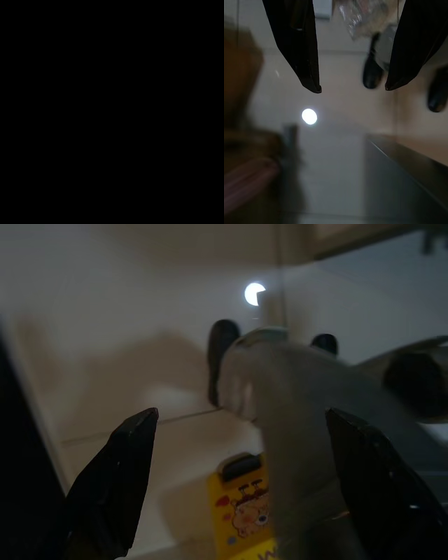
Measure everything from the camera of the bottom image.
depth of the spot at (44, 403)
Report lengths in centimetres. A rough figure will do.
~54 centimetres
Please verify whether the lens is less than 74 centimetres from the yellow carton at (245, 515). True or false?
true
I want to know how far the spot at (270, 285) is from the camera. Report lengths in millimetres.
~572 millimetres
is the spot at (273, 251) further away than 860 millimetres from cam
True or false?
false
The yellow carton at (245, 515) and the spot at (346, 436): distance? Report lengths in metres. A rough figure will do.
~0.46 metres
